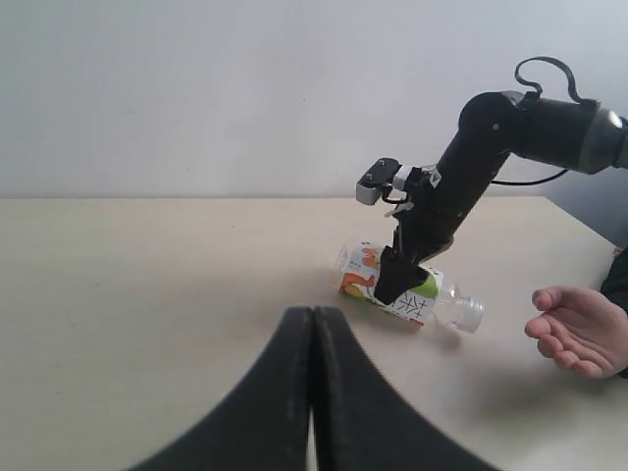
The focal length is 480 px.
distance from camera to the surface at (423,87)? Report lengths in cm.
About 78.6 centimetres from the camera.

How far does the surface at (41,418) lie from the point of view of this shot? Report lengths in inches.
Around 15.2 inches.

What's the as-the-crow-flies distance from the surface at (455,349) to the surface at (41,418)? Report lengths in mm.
Best guess: 427 millimetres.

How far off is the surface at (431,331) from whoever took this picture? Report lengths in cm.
Roughly 59.1 centimetres from the viewpoint.

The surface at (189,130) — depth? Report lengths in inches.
About 26.3 inches from the camera.

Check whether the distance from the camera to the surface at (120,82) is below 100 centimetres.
yep

